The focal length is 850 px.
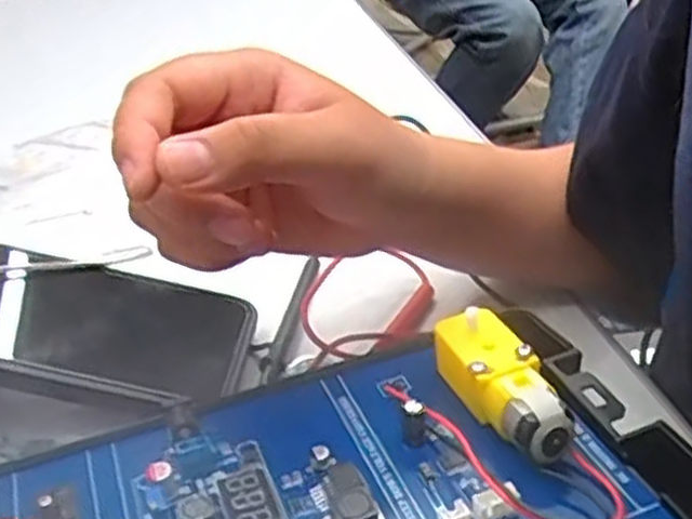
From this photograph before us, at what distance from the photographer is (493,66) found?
1.61m

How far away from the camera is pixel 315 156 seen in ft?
0.85

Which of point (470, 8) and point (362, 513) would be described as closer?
point (362, 513)

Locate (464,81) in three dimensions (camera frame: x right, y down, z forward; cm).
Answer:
(22.4, -33.6, 159.5)

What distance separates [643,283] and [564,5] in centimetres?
135.1

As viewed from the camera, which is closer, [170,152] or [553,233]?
[170,152]

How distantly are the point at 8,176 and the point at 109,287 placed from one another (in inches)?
8.19

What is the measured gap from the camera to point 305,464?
270mm

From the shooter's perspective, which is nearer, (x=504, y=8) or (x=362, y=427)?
(x=362, y=427)

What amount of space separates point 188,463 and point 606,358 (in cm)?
18.6

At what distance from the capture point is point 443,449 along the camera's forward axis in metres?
0.27

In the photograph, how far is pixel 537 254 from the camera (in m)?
0.36

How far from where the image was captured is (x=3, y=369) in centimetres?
33.5

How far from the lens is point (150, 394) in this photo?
0.34 m

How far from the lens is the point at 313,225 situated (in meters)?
0.31

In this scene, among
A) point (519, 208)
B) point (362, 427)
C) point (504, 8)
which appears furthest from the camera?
point (504, 8)

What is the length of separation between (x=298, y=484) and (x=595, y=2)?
1.48 meters

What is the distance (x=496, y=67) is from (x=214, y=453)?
4.742 ft

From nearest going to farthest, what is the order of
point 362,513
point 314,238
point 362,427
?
point 362,513 < point 362,427 < point 314,238

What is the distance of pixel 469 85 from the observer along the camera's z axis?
1.61 meters

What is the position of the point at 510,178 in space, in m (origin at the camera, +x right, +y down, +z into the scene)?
(0.069, -0.034, 0.350)

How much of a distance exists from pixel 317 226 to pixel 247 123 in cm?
6.6

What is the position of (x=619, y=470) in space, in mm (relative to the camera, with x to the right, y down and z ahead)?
(83, 65, 255)
